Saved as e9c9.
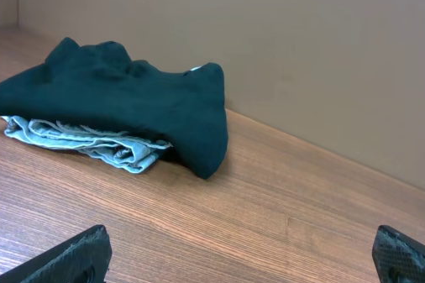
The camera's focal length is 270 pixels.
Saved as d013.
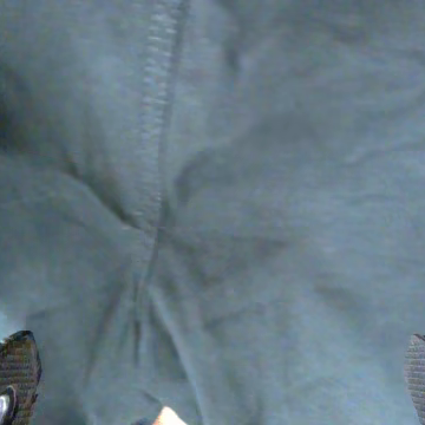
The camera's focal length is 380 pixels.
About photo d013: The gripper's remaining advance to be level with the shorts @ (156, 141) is 9.5 cm.
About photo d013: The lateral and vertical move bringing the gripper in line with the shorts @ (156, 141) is 3.3 cm to the left and 2.9 cm up.
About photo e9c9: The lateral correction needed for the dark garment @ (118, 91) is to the left.
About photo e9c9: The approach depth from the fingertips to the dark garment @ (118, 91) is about 29.1 cm.
